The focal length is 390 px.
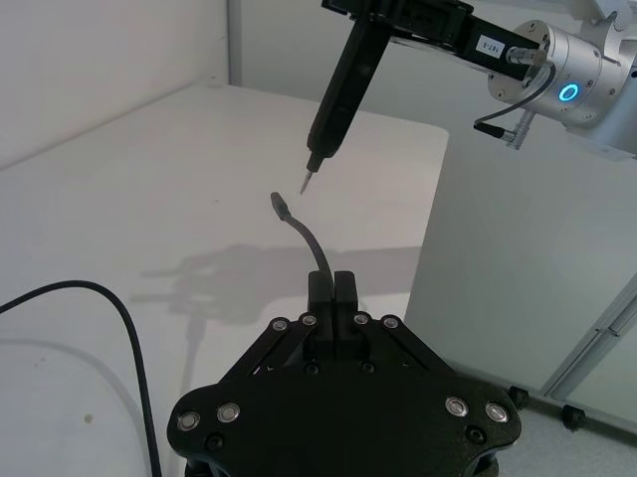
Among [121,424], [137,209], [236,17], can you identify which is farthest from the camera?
[236,17]

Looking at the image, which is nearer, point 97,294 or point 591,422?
point 97,294

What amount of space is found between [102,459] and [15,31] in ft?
1.676

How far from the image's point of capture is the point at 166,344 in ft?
0.954

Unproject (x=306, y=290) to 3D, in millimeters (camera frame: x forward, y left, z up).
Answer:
(338, 10, -44)

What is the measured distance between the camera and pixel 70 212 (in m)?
0.403

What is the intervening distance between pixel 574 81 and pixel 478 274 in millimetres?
590

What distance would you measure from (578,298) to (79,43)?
38.14 inches

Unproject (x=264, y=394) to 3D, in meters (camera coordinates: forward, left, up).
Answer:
(0.107, 0.015, -0.042)

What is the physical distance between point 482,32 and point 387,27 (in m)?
0.074

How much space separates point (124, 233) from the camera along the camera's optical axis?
1.250ft

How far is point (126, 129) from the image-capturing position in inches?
22.04

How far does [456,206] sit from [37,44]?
70.8 centimetres

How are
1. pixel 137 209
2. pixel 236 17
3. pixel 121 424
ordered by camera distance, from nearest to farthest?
pixel 121 424
pixel 137 209
pixel 236 17

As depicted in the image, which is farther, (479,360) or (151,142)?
(479,360)

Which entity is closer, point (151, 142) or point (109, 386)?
point (109, 386)

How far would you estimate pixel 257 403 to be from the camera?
0.340ft

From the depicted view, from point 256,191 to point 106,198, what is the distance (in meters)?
0.161

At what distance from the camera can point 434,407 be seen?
0.101 m

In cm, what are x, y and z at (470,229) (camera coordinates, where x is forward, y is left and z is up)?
(77.7, -30.4, 2.2)

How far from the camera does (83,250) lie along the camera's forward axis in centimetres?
36.0

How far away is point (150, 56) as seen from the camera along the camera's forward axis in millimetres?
652

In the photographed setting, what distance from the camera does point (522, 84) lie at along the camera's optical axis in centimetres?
29.0
